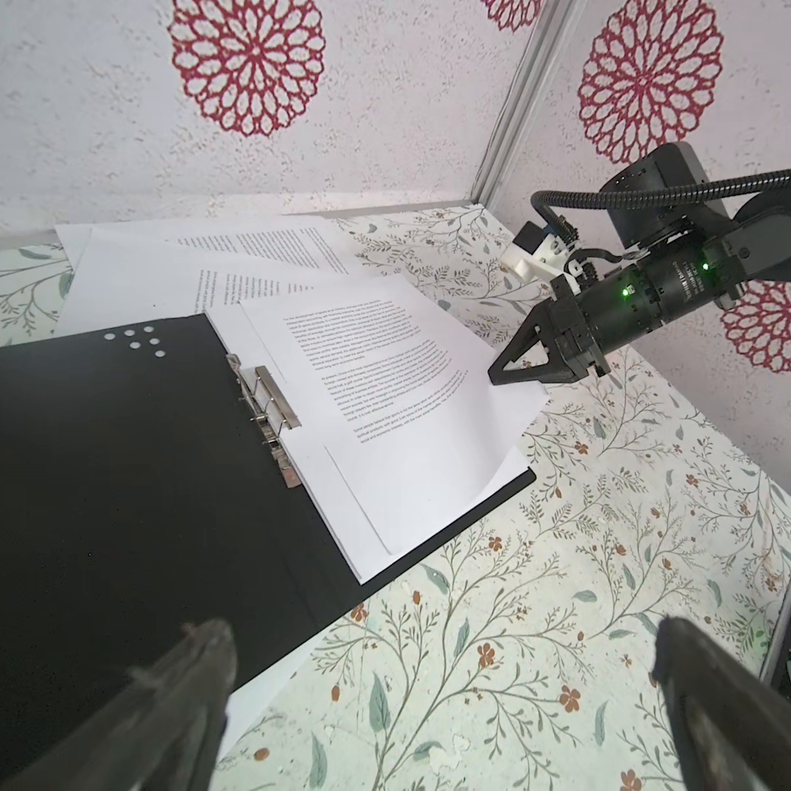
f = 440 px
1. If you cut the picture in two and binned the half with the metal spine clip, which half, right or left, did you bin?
left
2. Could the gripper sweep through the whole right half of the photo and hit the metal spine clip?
no
